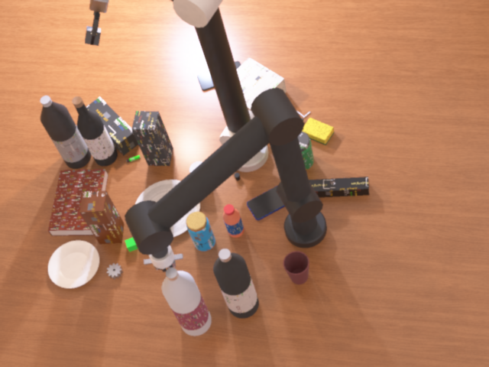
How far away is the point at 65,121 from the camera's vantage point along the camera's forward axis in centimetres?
266.7

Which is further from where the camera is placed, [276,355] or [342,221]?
[342,221]

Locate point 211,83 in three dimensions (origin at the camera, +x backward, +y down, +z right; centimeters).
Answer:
(-294.1, -32.9, -11.0)

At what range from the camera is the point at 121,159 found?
2.85 metres

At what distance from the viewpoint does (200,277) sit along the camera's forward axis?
2.58 meters

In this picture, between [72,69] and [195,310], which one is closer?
[195,310]

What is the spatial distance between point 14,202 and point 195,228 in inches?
26.31

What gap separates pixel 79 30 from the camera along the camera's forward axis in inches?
124.87

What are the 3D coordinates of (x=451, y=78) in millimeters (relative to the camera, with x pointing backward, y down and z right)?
(-2812, -331, 654)

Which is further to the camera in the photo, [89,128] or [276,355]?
[89,128]

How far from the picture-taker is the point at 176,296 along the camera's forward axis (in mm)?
2285

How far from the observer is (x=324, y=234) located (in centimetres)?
257.0

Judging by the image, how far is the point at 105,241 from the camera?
8.779 feet

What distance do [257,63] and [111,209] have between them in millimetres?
691

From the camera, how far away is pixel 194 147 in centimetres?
282.8

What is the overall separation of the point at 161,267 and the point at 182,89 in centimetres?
79.9

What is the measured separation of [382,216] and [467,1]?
0.86 metres

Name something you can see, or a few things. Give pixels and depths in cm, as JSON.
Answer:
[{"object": "box", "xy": [341, 186], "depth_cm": 262.3}, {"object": "bottle", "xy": [233, 221], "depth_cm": 255.6}]
